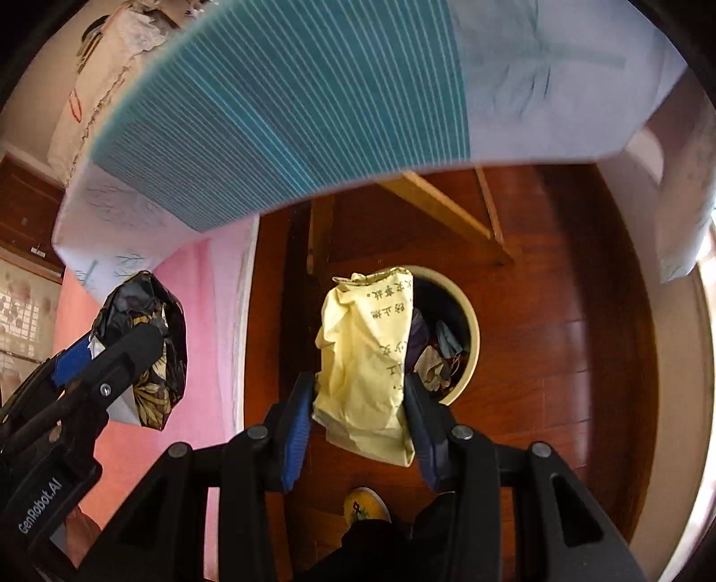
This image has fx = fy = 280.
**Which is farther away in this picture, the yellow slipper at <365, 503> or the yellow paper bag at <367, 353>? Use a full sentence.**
Given the yellow slipper at <365, 503> and the yellow paper bag at <367, 353>, the farther one from the lens is the yellow slipper.

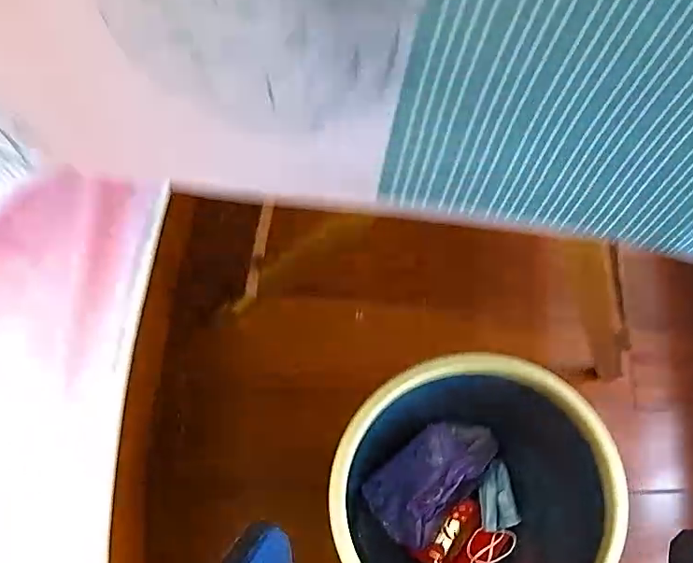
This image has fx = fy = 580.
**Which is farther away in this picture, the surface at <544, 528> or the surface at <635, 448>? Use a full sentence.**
Given the surface at <544, 528> and the surface at <635, 448>, the farther one from the lens is the surface at <635, 448>.

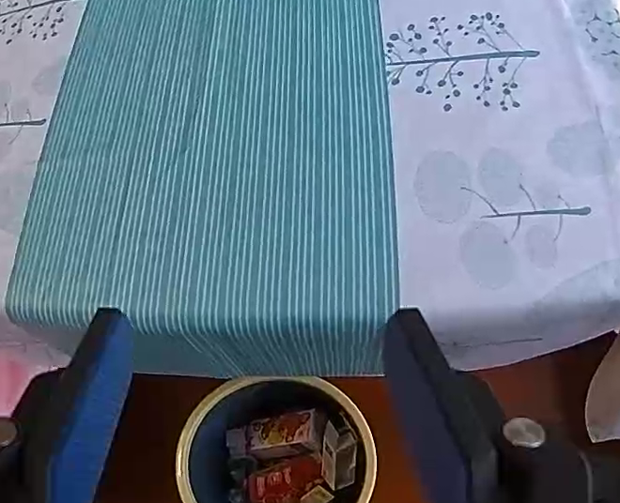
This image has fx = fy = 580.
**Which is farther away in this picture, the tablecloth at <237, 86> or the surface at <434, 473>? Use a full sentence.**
Given the tablecloth at <237, 86> and the surface at <434, 473>, the farther one from the lens is the tablecloth at <237, 86>.

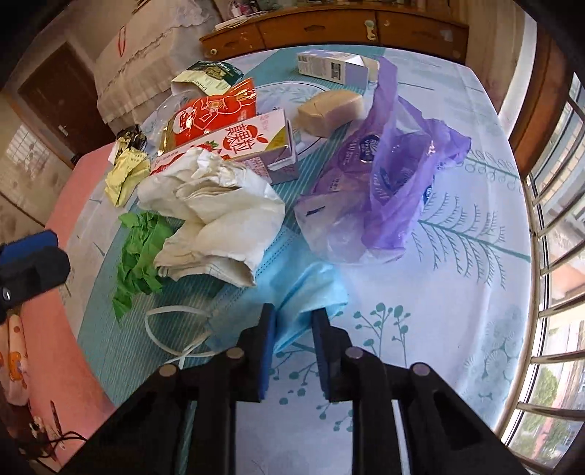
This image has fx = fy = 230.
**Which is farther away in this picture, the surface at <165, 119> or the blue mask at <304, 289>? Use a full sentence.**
Given the surface at <165, 119> and the blue mask at <304, 289>, the farther one from the lens is the surface at <165, 119>.

